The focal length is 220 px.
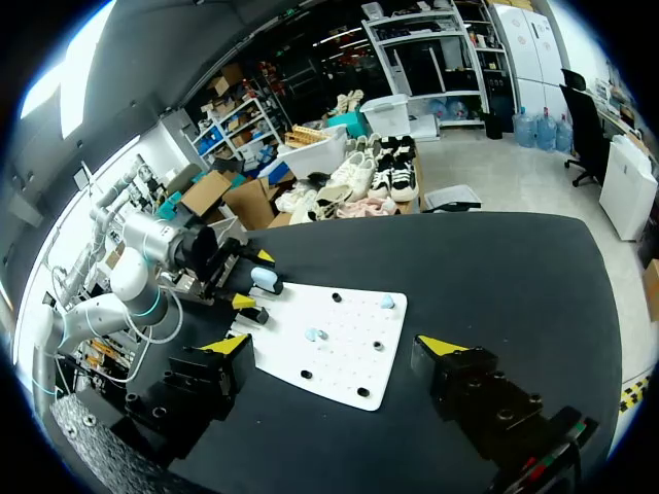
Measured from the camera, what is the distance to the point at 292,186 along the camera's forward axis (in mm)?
2038

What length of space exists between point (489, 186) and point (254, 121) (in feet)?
11.648

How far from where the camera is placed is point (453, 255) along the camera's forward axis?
0.295 meters

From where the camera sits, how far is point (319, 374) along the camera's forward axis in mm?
252

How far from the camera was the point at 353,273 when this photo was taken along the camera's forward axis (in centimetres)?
35.3

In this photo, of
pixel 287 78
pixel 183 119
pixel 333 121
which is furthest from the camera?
pixel 183 119

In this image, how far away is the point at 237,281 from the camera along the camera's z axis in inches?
18.67

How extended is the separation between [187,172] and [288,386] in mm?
4210

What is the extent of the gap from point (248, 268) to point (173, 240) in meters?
0.197

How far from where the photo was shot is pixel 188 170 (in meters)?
3.112

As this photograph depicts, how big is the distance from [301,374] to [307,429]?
3.10 inches

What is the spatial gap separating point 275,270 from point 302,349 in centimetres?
20.1

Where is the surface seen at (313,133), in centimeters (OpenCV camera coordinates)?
(-12.8, -78.1, 119.0)

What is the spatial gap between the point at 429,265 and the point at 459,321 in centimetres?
10.1

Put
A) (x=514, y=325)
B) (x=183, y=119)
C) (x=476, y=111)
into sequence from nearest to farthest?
(x=514, y=325) < (x=476, y=111) < (x=183, y=119)

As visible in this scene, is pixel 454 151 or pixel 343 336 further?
pixel 454 151

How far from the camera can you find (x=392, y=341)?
0.246 m

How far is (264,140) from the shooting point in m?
3.288

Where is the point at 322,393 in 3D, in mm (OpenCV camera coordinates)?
(-14, 168, 232)

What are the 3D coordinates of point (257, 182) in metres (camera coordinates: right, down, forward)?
(-0.580, -0.579, 1.516)

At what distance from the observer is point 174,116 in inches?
119.09

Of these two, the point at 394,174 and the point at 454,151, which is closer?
the point at 394,174

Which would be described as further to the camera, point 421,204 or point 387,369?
point 421,204
